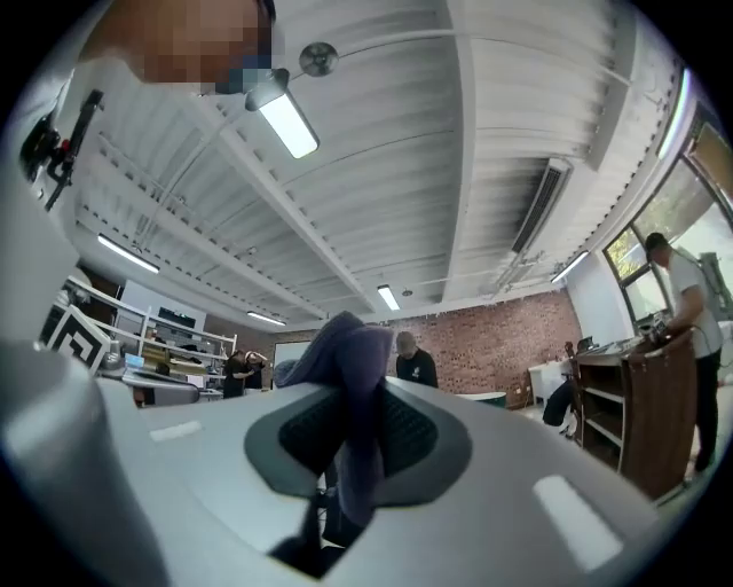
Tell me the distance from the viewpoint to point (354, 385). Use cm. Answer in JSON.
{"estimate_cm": 8.7}
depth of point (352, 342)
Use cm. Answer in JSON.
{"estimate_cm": 9.1}
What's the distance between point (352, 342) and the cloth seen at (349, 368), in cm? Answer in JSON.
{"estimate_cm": 1.5}
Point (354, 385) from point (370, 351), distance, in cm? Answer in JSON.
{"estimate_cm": 2.2}
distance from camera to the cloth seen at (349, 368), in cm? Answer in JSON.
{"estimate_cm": 8.8}
